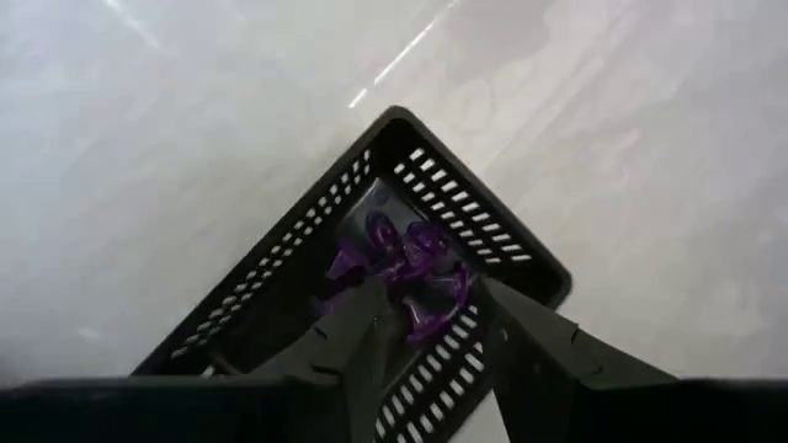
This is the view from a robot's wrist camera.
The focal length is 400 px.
the black basket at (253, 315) L/R of the fingertips: left
the black basket forward separation from the jaw tips along the approach axis: 8 centimetres
wrist-cam vertical offset from the gripper's centerline to the black basket: 6 centimetres down
